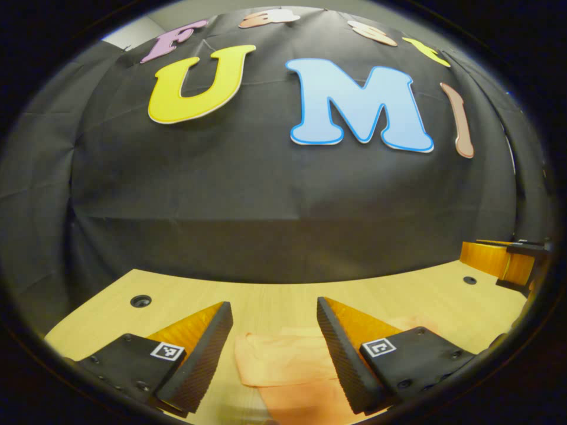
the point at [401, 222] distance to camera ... 43 cm.
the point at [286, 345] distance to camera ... 24 cm.
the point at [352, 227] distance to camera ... 43 cm.
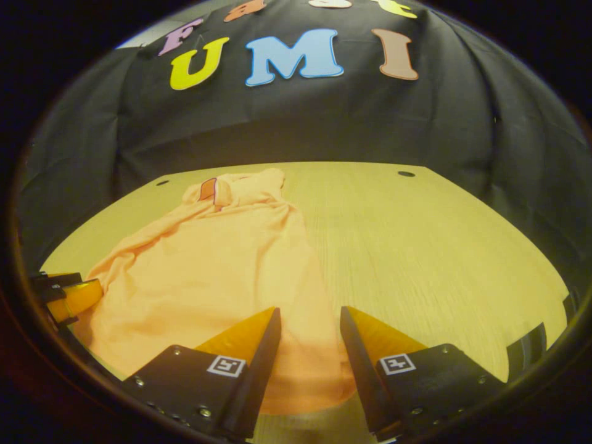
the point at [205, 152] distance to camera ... 69 cm.
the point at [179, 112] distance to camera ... 59 cm.
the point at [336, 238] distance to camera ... 26 cm.
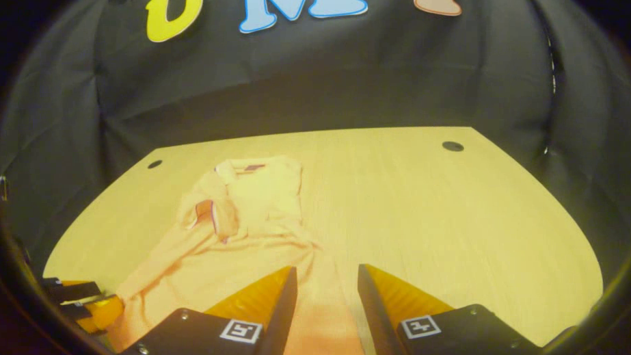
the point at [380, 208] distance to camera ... 32 cm.
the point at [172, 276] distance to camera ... 22 cm.
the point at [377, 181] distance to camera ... 38 cm.
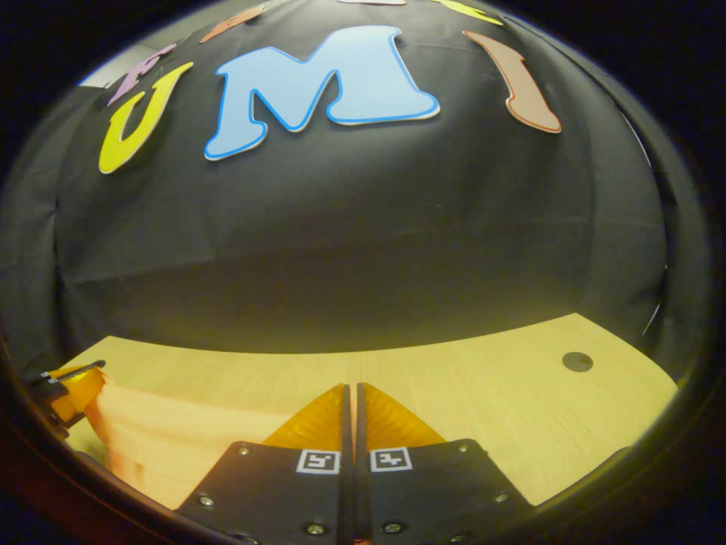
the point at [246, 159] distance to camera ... 27 cm.
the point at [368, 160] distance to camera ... 27 cm.
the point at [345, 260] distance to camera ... 30 cm.
